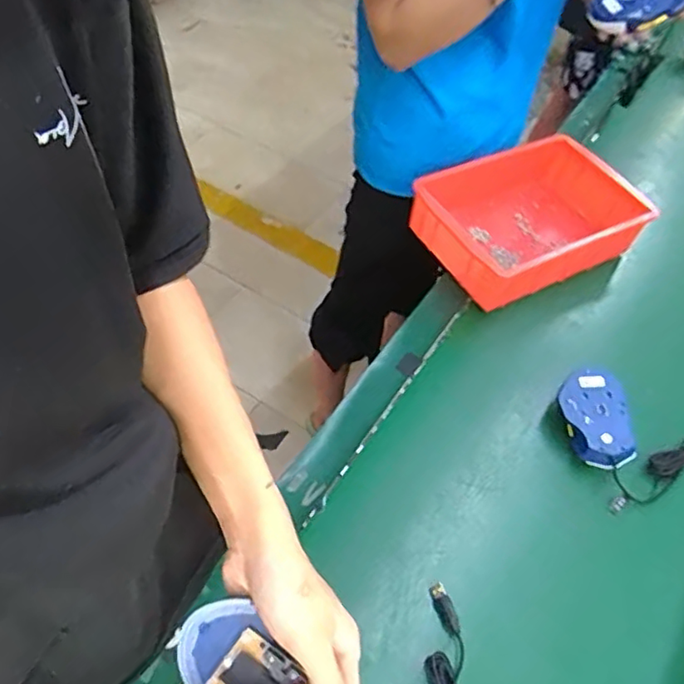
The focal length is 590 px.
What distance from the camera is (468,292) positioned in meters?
0.81

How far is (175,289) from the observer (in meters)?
0.41

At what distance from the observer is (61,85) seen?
0.24m

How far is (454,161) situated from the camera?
88.7 centimetres

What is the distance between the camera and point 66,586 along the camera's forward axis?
293 mm

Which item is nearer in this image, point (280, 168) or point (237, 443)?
point (237, 443)

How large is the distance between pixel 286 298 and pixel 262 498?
1283 mm

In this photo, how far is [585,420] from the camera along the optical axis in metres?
0.67

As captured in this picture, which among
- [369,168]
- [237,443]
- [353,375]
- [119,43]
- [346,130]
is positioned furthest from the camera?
[346,130]

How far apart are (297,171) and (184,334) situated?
2.05m

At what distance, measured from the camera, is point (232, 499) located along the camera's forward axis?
383 mm

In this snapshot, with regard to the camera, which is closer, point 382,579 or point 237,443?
point 237,443

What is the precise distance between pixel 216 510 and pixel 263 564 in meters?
0.05

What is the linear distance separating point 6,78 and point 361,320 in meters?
0.91

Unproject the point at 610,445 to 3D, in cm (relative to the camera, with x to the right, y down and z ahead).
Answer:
(29.1, 11.4, 64.7)

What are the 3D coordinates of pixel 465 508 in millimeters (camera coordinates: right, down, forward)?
(132, 180, 637)

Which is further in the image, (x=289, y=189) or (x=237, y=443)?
(x=289, y=189)

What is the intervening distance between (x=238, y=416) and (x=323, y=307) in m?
0.79

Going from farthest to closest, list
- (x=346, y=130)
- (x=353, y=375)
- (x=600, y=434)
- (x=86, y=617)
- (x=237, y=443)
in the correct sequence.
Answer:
(x=346, y=130), (x=353, y=375), (x=600, y=434), (x=237, y=443), (x=86, y=617)

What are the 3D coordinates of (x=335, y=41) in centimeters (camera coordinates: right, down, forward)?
(-3.0, -126.7, 256.3)

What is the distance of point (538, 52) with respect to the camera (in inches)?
33.55

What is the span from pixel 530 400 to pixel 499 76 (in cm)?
46.4

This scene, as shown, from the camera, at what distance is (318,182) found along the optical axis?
2289mm
